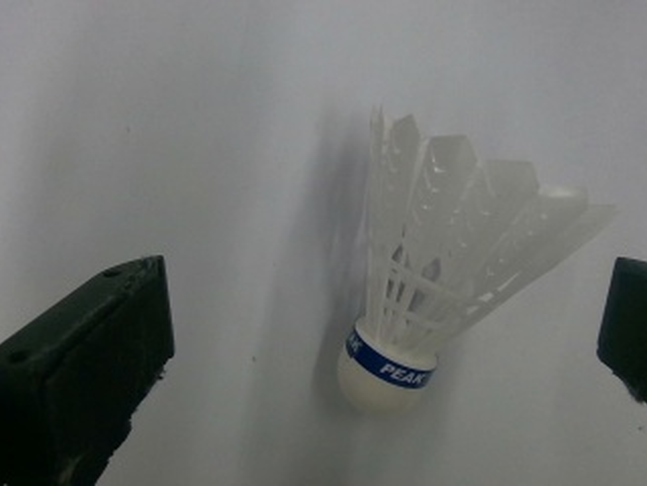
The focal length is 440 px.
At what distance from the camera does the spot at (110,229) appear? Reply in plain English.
Measured from the camera, the spot at (110,229) is 15.5 centimeters away.

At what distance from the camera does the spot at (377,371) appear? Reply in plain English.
Measured from the camera, the spot at (377,371) is 11.5 centimeters away.

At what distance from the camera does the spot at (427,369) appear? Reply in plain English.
Measured from the camera, the spot at (427,369) is 11.6 centimeters away.

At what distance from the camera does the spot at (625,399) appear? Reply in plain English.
Measured from the camera, the spot at (625,399) is 14.0 centimeters away.

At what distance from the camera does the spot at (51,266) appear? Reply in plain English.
Measured from the camera, the spot at (51,266) is 15.6 centimeters away.

